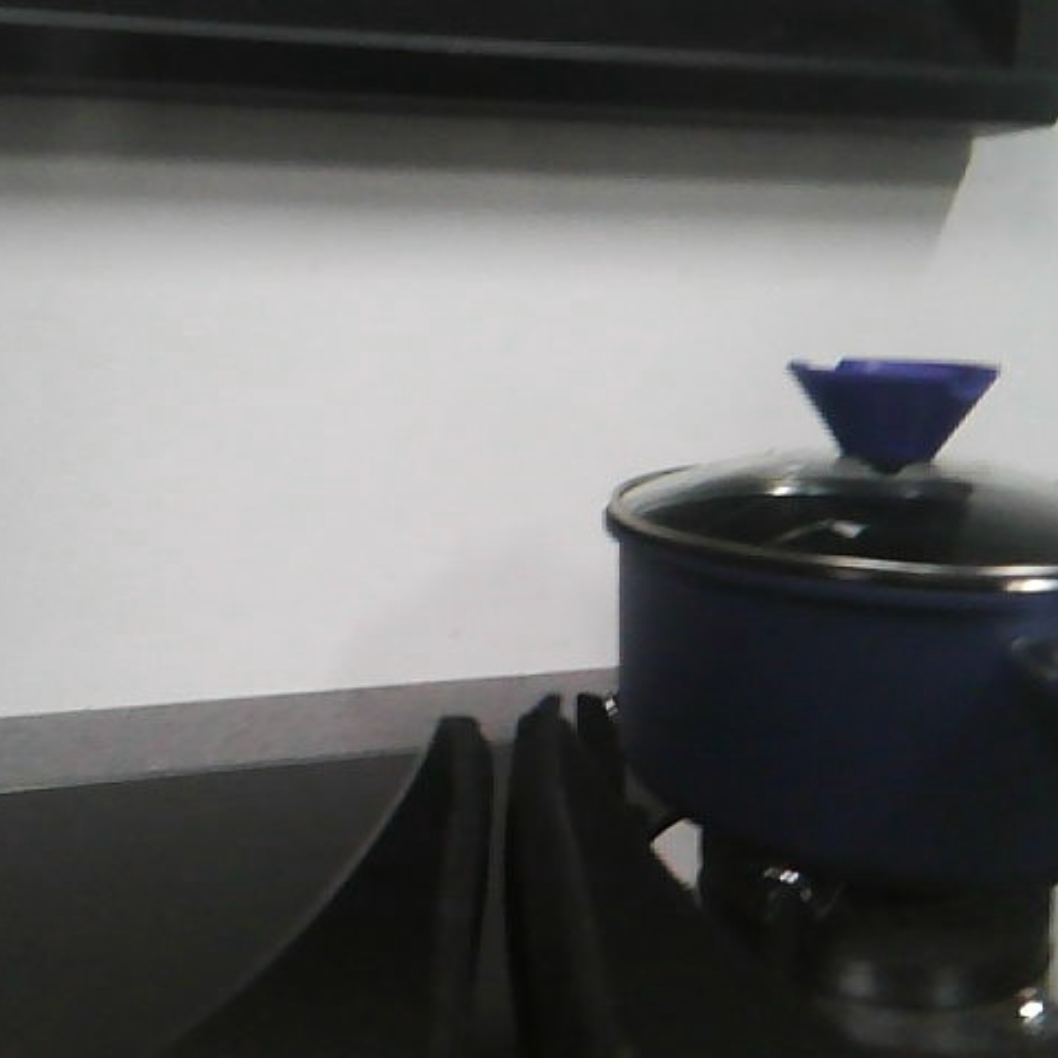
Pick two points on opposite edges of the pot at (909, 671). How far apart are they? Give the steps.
Actual size ≈ 13.9 cm
Edge pixels: (900, 363), (913, 887)
Apparent size = √((913 − 900)² + (887 − 363)²) = 524 px
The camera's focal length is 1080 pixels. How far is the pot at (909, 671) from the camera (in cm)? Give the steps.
Distance from the camera = focal length × actual size ÷ apparent size = 1080 × 13.9 ÷ 524 = 28.6 cm
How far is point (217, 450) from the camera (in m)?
0.547
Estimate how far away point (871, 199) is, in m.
0.605
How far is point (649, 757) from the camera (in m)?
0.324
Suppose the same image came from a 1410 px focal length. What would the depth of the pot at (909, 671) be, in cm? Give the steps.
Distance from the camera = focal length × actual size ÷ apparent size = 1410 × 13.9 ÷ 524 = 37.4 cm
